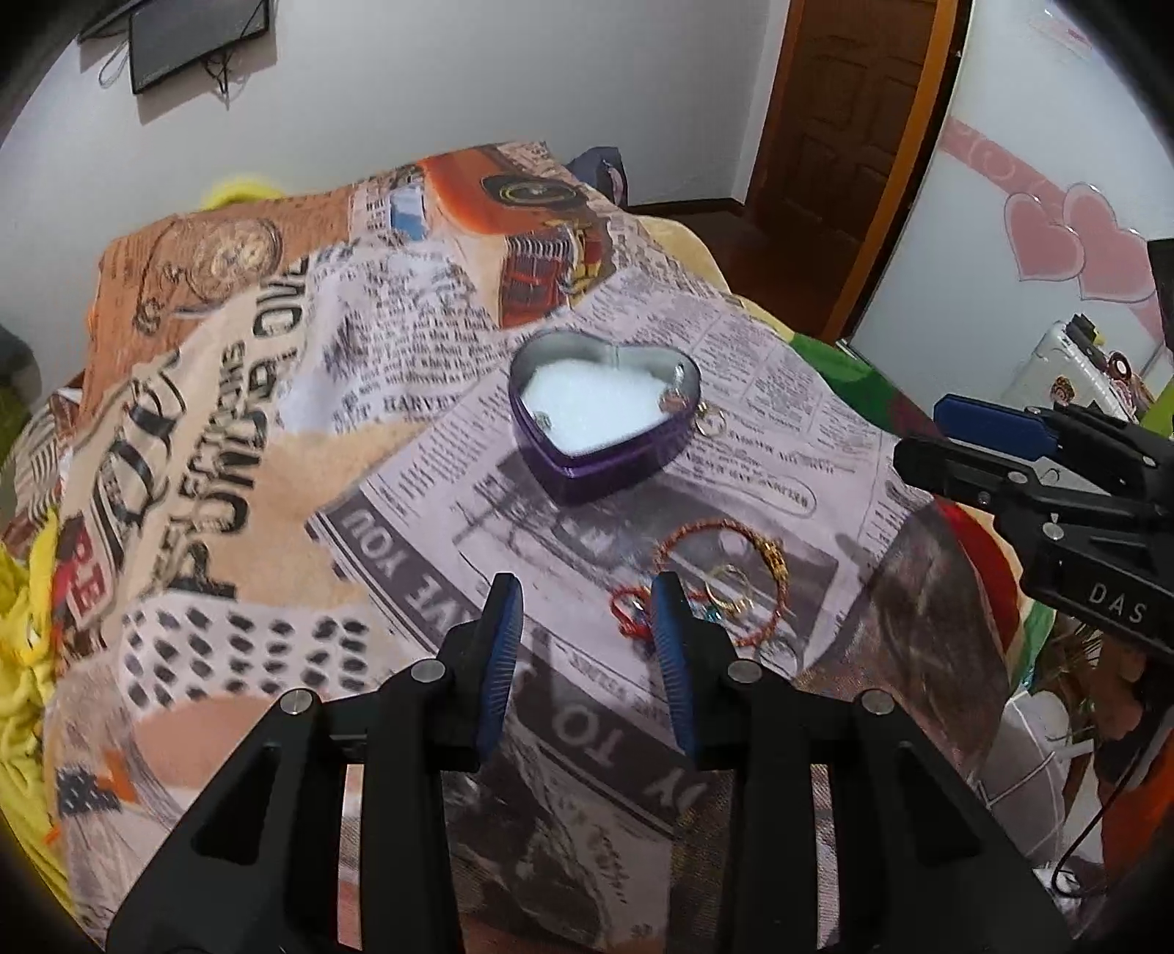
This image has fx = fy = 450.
What's the range from the camera to the heart-shaped box?
1: 0.278 m
2: 0.195 m
Answer: 2: 0.195 m
How wide do my fingers need to spread to hold the heart-shaped box?
1: 0.026 m
2: 0.165 m
3: 0.089 m
4: 0.048 m
Answer: 3: 0.089 m
